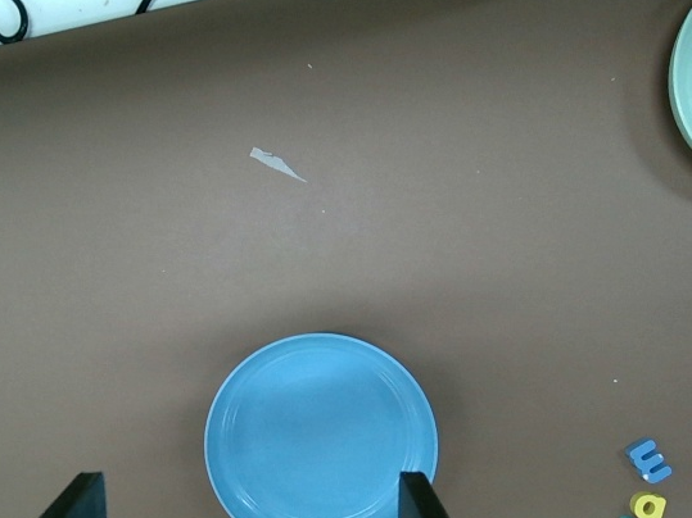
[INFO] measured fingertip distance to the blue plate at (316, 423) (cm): 28.3
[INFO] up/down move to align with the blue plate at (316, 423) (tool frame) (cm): down: 7.6
